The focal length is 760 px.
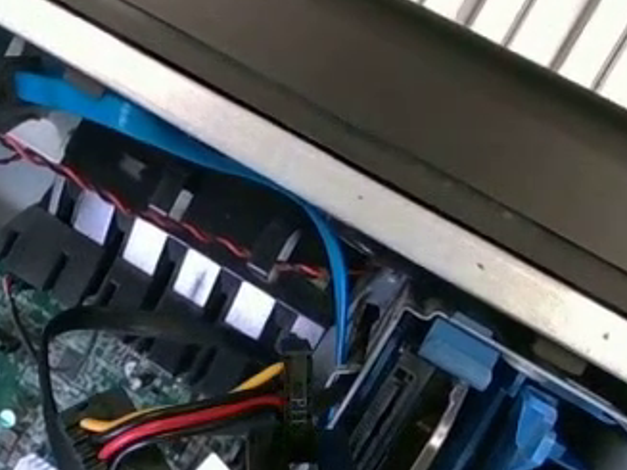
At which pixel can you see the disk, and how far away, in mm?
[407, 419], 181 mm

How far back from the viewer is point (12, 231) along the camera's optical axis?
257 mm

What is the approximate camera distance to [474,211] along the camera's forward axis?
0.524ft

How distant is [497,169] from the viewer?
15.8 cm

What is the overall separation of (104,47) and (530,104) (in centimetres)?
9.4

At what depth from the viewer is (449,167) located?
6.25 inches

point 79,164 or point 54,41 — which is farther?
point 79,164

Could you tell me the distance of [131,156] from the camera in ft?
0.795

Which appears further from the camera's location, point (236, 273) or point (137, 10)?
point (236, 273)

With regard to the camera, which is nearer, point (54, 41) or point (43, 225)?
point (54, 41)

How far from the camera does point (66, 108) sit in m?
0.187

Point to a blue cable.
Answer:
[146,131]

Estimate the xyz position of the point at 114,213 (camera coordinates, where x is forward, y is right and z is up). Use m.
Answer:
(0.248, -0.067, 0.007)

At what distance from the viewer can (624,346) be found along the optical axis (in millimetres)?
156

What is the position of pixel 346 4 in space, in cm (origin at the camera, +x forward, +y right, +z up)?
(16.3, 0.7, 4.9)

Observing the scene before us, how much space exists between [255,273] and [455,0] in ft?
0.573

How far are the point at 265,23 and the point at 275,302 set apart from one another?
0.100 metres

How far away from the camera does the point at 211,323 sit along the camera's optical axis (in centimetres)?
24.9
